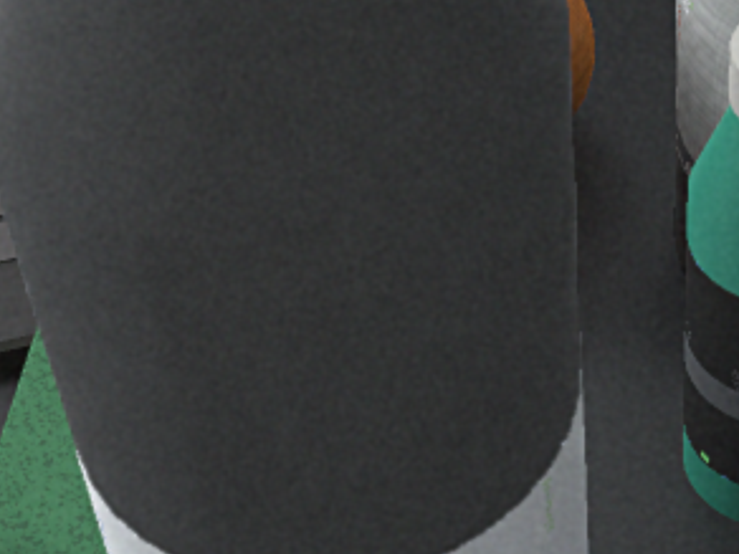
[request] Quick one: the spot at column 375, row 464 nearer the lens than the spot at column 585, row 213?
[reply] Yes.
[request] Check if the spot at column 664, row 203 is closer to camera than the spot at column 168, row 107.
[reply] No.
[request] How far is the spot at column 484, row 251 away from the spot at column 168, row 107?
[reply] 0.051 m.
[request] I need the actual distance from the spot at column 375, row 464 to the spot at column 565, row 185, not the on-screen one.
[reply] 0.050 m.
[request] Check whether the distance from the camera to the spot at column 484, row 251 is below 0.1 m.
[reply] No.
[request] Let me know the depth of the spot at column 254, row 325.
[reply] 0.276 m.
